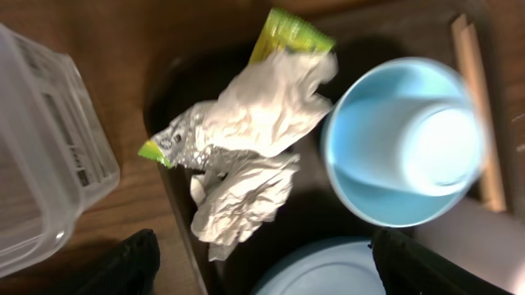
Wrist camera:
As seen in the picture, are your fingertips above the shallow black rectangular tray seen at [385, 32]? no
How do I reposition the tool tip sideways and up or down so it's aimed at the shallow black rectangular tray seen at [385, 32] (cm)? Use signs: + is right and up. [+10.4, +6.2]
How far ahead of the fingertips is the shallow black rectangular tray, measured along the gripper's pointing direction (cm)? 17.6
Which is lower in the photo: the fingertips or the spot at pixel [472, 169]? the fingertips
